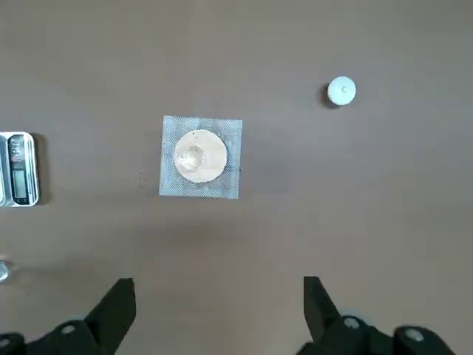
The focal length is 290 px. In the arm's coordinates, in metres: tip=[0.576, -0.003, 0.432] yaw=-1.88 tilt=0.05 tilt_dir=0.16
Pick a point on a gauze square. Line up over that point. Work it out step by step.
Gauze square: at (228, 185)
Going straight down, the gripper lands at: (237, 199)
Gap right in the image ~ -0.015 m
Gap up in the image ~ 0.023 m
Image right, in the arm's axes = (cos(yaw), sin(yaw)) = (cos(-1.88), sin(-1.88)) = (-0.304, -0.953)
Image up, in the arm's axes = (-sin(yaw), cos(yaw)) = (0.953, -0.304)
Move = gap right * image right + gap up * image up = -0.015 * (-0.304, -0.953) + 0.023 * (0.953, -0.304) = (0.026, 0.007) m
Goal = tip + move = (0.576, -0.003) + (0.026, 0.007) = (0.602, 0.004) m
Distance to move = sqrt(0.026**2 + 0.007**2) = 0.027 m
Already lined up (within 0.02 m)? 0.027 >= 0.02, so no
